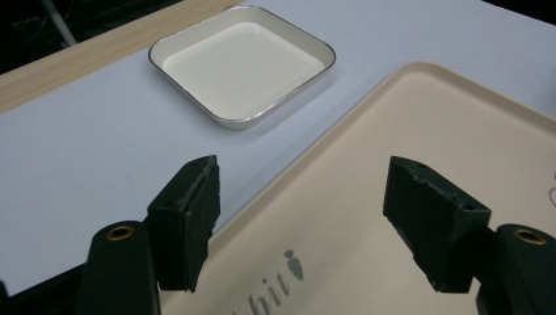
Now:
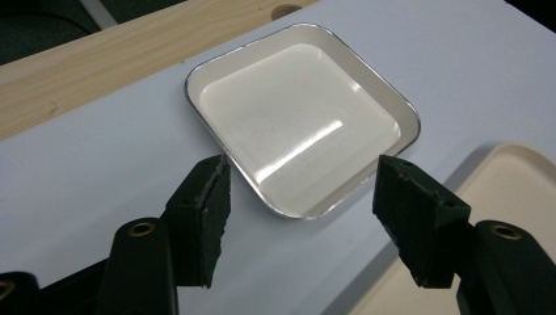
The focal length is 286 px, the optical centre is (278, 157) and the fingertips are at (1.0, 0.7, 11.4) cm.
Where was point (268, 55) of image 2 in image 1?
[216, 32]
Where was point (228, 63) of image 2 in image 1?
[185, 38]
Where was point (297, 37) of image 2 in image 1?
[237, 18]
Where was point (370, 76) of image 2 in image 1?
[295, 31]
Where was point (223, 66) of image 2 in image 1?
[181, 41]
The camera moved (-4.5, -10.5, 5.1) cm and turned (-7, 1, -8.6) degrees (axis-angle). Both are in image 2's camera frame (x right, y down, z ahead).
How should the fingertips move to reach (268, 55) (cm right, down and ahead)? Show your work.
Match in image 1: (216, 32)
Lens distortion: small
Corrected for the turn = (216, 32) rotated by (7, -1, 8.6) degrees = (230, -22)
Disparity in y = -22 − 55 = -77 px
Pixels from centre = -22 − 157 = -179 px
Depth = (focal length × move down − pixels from centre × move ahead) ÷ disparity = (286 × (-10.5) − (-179) × 5.1) ÷ (-77) = (-3003 − (-912.9)) ÷ (-77) = -2090.1 ÷ (-77) = 27.1 cm
Right of the camera = (x − centre x) × depth ÷ focal length = (268 − 278) × 27.1 ÷ 286 = -0.9 cm
Down from the camera = (y − centre y) × depth ÷ focal length = (55 − 157) × 27.1 ÷ 286 = -9.7 cm
From the fingertips = (right, down, depth) − fingertips = (-0.9, -9.7, 27.1) − (1.0, 0.7, 11.4) = (-1.9, -10.4, 15.7) cm
Between the fingers? no
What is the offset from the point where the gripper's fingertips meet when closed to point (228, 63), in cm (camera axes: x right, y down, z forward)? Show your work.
Match in image 1: (185, 38)
Lens distortion: small
Corrected for the turn = (185, 38) rotated by (7, -1, 8.6) degrees = (196, -20)
Disparity in y = -20 − 63 = -83 px
Pixels from centre = -20 − 157 = -177 px
Depth = (focal length × move down − pixels from centre × move ahead) ÷ disparity = (286 × (-10.5) − (-177) × 5.1) ÷ (-83) = (-3003 − (-902.7)) ÷ (-83) = -2100.3 ÷ (-83) = 25.3 cm
Right of the camera = (x − centre x) × depth ÷ focal length = (228 − 278) × 25.3 ÷ 286 = -4.4 cm
Down from the camera = (y − centre y) × depth ÷ focal length = (63 − 157) × 25.3 ÷ 286 = -8.3 cm
From the fingertips = (right, down, depth) − fingertips = (-4.4, -8.3, 25.3) − (1.0, 0.7, 11.4) = (-5.4, -9.0, 13.9) cm
Between the fingers? no
